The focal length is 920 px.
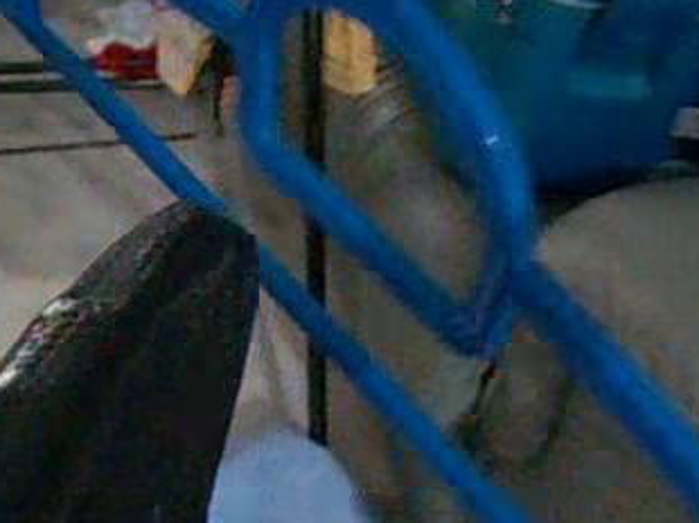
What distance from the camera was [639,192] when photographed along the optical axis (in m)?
0.52

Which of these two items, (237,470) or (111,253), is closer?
(111,253)

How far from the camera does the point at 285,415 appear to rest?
1.06 metres

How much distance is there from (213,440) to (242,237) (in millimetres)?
21

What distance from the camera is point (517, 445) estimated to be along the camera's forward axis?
62.6 cm

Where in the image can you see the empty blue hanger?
[431,237]

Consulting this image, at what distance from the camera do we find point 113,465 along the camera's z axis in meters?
0.07

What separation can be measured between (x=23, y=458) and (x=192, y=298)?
0.077 feet

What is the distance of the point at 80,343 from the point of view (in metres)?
0.07

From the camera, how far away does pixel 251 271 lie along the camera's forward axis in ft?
0.34

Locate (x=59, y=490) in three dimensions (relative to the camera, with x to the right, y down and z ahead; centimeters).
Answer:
(-1.9, 1.5, 6.5)

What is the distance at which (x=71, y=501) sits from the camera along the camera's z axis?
2.59 inches

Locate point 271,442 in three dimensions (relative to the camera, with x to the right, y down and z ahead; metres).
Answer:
(-0.072, 0.174, 0.908)

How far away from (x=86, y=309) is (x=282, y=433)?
853 millimetres

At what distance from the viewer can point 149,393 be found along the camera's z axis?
7.6 centimetres

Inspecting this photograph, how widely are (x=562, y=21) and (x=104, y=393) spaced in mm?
510
